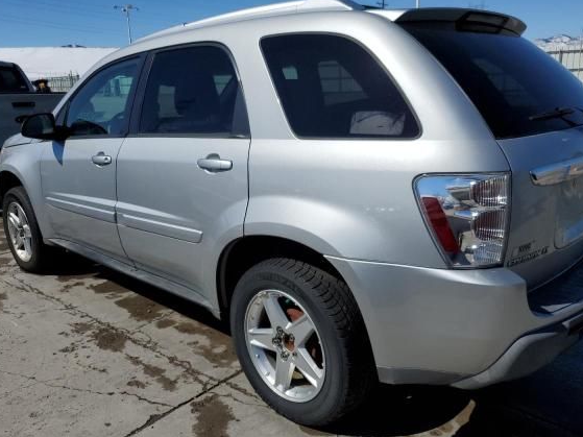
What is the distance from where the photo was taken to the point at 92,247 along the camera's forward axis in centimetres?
379

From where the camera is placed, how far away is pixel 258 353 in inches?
102

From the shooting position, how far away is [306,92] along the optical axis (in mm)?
2348

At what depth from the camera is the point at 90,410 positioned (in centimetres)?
266

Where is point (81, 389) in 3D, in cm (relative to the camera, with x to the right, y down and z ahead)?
(-112, 92, 285)

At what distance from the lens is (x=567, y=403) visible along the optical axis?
8.43 feet

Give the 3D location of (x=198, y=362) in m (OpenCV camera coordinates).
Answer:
(-0.54, 0.84, 3.10)

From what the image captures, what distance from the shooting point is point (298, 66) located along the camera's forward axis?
2.38 m

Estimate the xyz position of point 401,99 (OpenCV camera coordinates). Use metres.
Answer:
(0.42, -0.45, 2.00)

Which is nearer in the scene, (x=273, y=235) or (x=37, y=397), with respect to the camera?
(x=273, y=235)

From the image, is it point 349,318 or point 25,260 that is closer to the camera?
point 349,318

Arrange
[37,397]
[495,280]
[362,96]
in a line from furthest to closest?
[37,397] > [362,96] > [495,280]

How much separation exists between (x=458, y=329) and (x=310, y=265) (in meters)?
0.67

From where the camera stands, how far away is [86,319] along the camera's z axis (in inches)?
147

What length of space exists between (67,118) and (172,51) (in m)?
1.36

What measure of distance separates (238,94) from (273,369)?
53.1 inches

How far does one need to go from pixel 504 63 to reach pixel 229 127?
1297mm

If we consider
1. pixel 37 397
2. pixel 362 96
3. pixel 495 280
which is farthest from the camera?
pixel 37 397

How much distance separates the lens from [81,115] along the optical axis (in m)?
3.81

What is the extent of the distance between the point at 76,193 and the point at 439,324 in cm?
275

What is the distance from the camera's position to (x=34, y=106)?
720 centimetres

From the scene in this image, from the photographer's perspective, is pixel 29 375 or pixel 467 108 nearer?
pixel 467 108

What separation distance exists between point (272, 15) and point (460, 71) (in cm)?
100
